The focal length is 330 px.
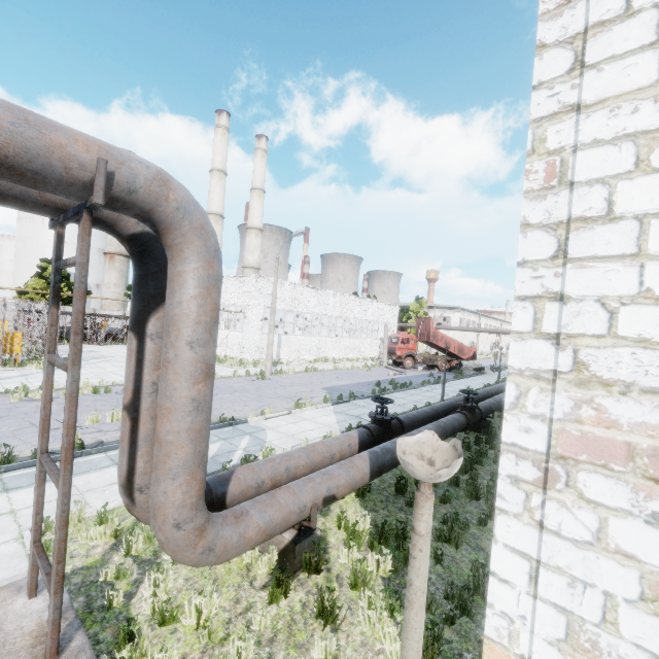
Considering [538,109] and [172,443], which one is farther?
[172,443]

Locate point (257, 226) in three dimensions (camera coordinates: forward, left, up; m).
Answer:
(51.84, 11.26, 16.28)

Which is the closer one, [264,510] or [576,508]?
[576,508]

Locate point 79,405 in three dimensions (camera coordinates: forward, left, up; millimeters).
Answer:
(12945, 9810, -2973)

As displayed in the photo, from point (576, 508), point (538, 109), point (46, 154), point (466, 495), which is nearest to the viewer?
point (576, 508)

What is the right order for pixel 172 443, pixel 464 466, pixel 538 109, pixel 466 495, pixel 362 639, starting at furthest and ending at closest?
pixel 464 466
pixel 466 495
pixel 362 639
pixel 172 443
pixel 538 109

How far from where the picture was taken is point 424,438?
1.78m

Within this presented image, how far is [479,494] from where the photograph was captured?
25.8 ft

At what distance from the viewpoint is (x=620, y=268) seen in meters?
2.04

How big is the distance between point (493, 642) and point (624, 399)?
6.48 ft

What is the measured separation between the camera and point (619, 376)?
2.02 meters

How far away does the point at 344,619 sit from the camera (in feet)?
13.8

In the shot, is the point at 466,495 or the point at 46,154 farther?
the point at 466,495

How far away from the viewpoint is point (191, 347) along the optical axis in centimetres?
356

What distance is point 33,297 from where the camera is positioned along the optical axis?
116 feet

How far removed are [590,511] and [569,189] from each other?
2.09 m

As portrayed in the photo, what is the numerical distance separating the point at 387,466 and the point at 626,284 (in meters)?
6.04

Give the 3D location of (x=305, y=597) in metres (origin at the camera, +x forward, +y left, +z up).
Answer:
(4.71, 0.35, -3.83)

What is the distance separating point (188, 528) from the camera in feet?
12.0

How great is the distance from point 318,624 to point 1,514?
606 centimetres

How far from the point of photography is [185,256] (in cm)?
352

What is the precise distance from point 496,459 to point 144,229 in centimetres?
1112

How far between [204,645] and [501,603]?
3.60 meters
